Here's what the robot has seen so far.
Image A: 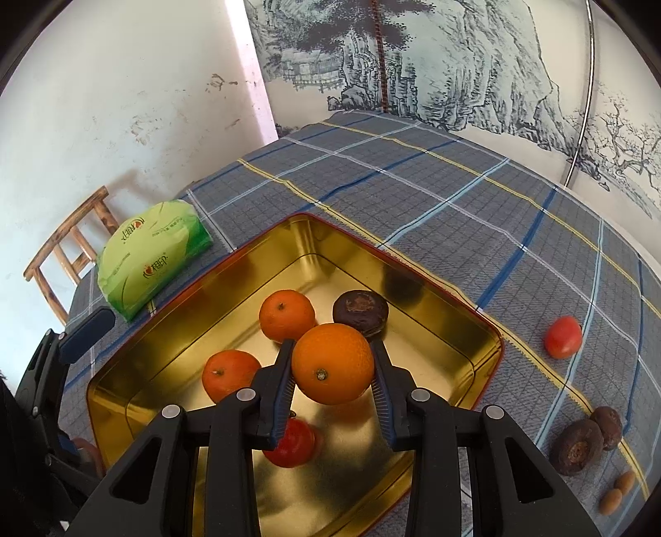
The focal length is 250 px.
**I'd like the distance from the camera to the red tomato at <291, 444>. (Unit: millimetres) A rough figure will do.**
The camera is 112 mm from the red tomato at <291, 444>.

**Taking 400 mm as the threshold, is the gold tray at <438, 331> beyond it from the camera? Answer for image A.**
no

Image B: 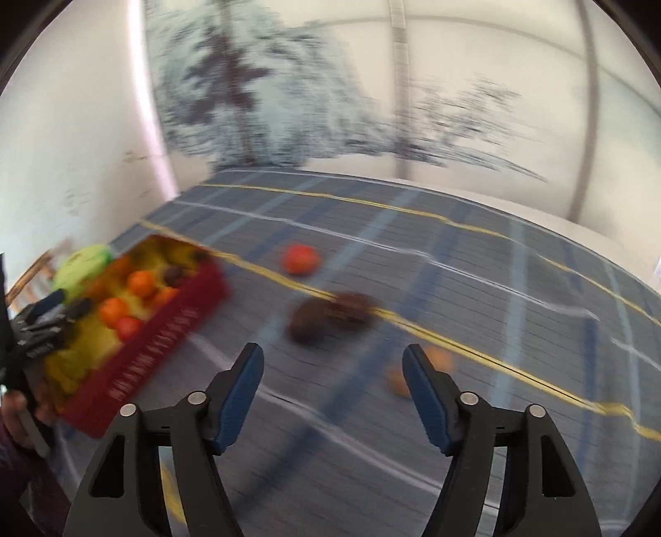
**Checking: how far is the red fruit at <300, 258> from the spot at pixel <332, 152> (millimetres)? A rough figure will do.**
Around 514 mm.

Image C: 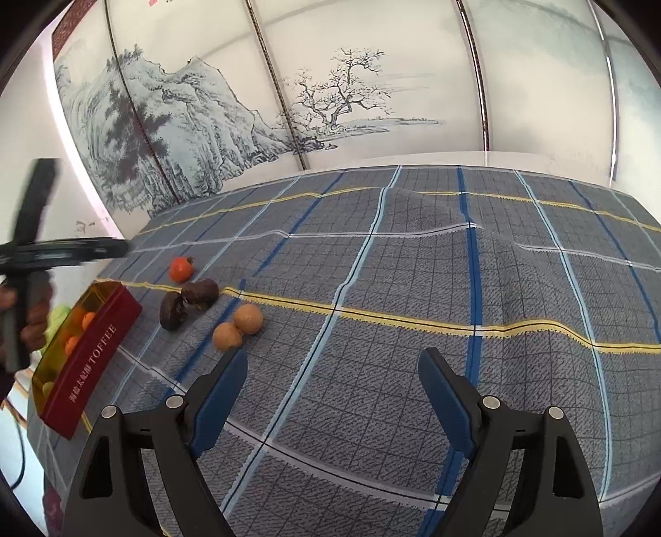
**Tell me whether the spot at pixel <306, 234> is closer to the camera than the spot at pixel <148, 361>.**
no

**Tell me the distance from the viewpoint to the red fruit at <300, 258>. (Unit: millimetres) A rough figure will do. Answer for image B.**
Roughly 264 mm.

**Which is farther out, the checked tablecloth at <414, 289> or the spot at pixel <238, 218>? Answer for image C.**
The farther one is the spot at pixel <238, 218>.

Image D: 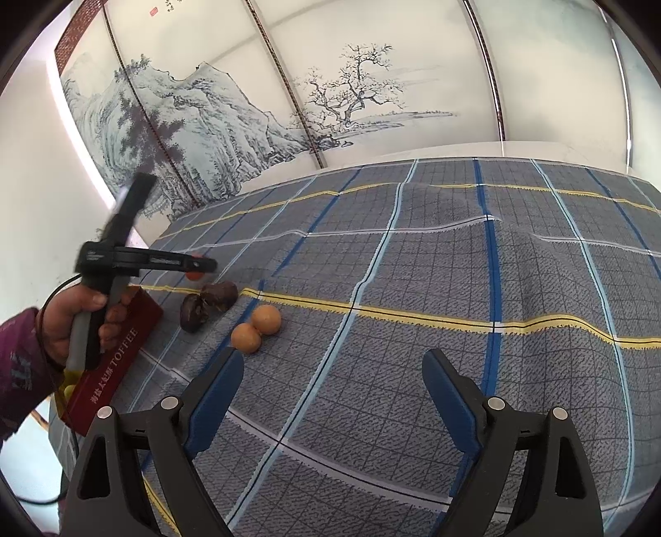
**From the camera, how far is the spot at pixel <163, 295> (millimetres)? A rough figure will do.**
Its depth is about 347 mm.

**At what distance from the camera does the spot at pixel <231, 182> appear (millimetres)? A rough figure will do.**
The spot at pixel <231, 182> sits about 741 mm away.

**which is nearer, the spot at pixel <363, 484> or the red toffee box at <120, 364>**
The spot at pixel <363, 484> is the nearer one.

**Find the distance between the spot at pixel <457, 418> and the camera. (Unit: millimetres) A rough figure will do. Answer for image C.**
Close to 66 mm.

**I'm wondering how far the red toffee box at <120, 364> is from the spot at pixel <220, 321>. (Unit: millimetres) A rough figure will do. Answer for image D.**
Looks like 177 mm.

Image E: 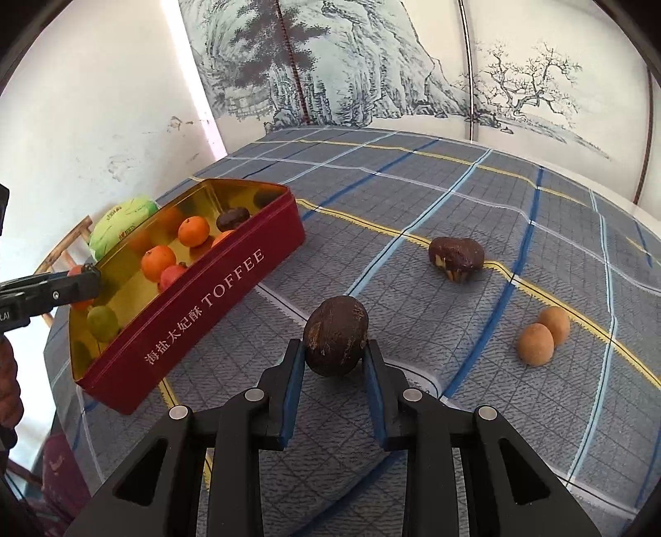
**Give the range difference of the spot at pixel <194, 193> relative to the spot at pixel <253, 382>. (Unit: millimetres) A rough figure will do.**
Roughly 143 mm farther from the camera.

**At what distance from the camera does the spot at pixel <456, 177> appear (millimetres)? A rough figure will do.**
282 mm.

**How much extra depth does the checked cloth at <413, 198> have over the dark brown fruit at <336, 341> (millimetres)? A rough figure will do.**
Close to 149 mm.

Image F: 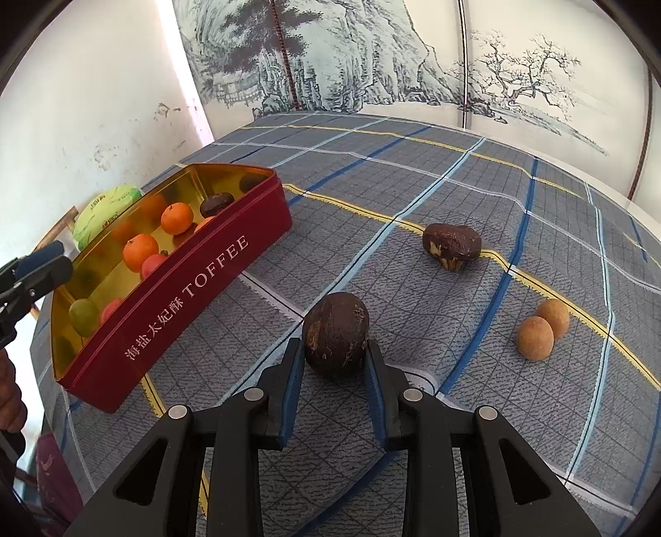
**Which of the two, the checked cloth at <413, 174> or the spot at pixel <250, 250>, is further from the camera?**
My answer is the checked cloth at <413, 174>.

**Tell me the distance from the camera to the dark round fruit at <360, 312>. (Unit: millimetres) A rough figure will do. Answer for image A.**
It's about 161 mm away.

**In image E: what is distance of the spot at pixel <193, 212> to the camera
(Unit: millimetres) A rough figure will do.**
293 mm or so.

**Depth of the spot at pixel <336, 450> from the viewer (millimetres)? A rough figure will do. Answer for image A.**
Maybe 130 mm.

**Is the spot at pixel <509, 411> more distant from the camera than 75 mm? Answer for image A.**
yes

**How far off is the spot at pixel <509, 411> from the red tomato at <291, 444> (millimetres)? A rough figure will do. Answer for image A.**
Somewhere around 142 mm.

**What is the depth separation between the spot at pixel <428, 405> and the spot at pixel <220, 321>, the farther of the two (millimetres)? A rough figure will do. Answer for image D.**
About 109 mm further away.

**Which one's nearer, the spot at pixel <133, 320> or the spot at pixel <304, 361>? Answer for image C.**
It's the spot at pixel <304, 361>.

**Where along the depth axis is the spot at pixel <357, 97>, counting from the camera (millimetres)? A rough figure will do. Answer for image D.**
It's roughly 497 mm from the lens.

